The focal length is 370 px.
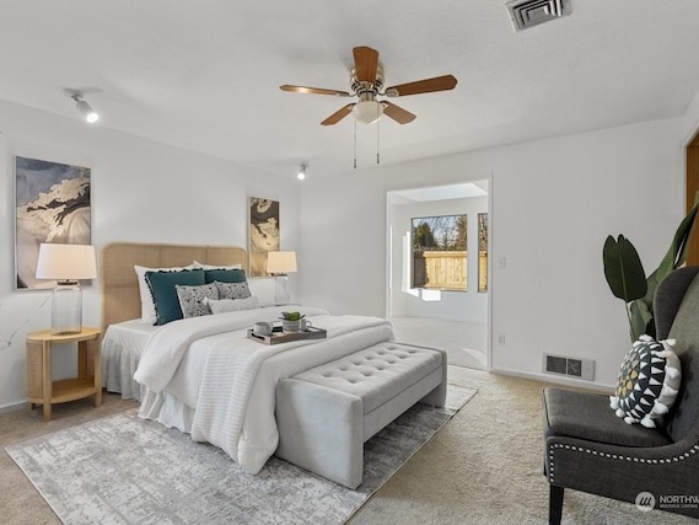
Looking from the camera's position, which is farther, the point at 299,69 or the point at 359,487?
the point at 299,69

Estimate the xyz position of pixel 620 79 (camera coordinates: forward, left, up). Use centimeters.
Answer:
(260, -184, 125)

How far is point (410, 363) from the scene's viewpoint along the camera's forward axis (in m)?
2.69

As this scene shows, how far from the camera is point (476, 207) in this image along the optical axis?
24.2 ft

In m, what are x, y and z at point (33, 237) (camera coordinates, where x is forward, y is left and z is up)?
(3.00, 2.59, 0.20)

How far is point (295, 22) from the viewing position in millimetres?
1932

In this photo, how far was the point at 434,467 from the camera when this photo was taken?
219 centimetres

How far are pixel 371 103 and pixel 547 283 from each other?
2699mm

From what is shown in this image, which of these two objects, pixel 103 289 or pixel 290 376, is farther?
pixel 103 289

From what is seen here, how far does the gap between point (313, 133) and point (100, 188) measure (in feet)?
6.80

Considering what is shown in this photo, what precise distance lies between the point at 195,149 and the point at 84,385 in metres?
2.61

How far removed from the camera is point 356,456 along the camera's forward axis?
1970 millimetres

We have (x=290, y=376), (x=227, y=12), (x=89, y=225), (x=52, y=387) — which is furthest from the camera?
(x=89, y=225)

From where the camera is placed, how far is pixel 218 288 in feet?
12.0

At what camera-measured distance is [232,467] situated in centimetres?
214

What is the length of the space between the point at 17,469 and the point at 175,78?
2.57 metres

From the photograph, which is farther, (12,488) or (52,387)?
(52,387)

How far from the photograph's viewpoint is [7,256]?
2.87 meters

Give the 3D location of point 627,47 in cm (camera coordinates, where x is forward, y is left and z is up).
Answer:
(221, -160, 124)

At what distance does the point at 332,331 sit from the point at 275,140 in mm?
2136

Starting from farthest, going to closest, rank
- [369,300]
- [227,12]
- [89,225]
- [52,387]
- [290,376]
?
[369,300] > [89,225] > [52,387] > [290,376] > [227,12]

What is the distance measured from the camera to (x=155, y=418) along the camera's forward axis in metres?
2.75

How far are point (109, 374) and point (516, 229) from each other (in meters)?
4.17
